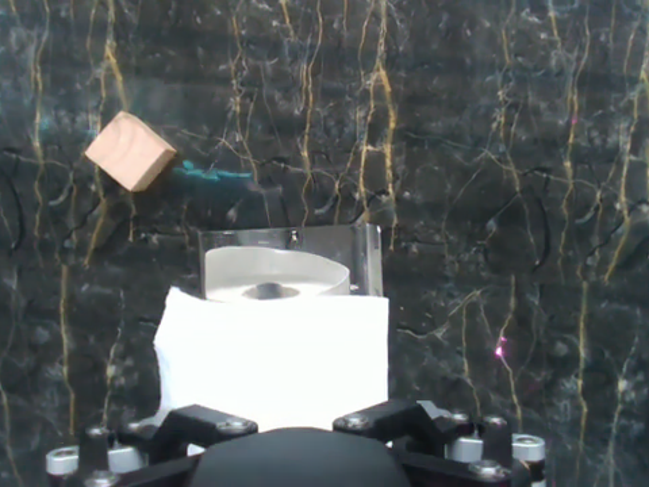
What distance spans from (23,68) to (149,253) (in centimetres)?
11.9

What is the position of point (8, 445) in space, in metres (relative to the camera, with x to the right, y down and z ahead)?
(-0.179, 0.114, 0.343)

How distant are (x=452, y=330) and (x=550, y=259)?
6.8 cm

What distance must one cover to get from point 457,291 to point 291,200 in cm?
10.7

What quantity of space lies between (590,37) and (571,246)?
114 mm

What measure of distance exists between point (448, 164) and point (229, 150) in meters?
0.12

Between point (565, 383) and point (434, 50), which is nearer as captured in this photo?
point (434, 50)

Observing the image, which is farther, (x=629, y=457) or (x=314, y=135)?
(x=629, y=457)

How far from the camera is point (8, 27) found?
32.0 centimetres

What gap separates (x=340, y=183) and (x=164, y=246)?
104mm

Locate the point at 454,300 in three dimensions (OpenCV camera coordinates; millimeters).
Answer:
(73, 32, 347)

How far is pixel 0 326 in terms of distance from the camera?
33.6 centimetres

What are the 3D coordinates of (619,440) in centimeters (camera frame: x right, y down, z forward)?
(17.0, 11.3, 36.0)

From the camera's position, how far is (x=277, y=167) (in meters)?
0.34

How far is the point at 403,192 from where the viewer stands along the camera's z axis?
340mm

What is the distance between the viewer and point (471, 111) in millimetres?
337

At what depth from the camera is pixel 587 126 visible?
0.34 meters

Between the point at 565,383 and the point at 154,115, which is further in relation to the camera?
the point at 565,383

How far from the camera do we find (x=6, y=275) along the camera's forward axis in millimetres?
333

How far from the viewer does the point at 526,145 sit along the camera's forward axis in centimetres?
34.1

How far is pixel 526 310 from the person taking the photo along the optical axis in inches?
13.77
